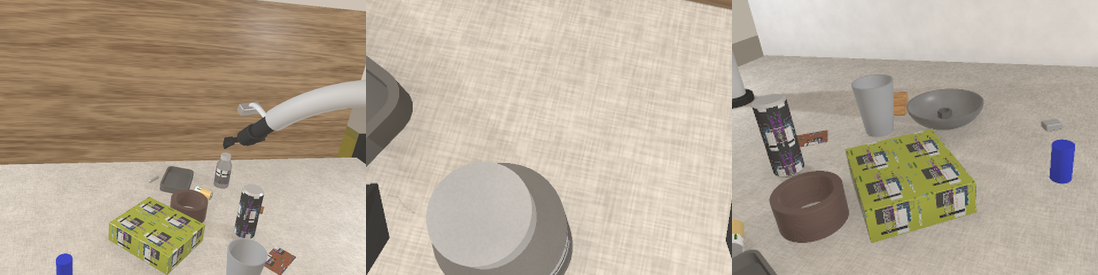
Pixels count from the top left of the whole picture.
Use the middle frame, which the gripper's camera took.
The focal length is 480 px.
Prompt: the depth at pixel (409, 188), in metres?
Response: Roughly 0.259 m from the viewpoint.

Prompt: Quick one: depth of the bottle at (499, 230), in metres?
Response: 0.143 m, roughly.

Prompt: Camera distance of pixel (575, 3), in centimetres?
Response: 28.5 cm.

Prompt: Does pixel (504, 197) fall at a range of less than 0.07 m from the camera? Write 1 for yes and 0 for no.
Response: 0

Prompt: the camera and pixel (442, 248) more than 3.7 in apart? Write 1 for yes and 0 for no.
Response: 1

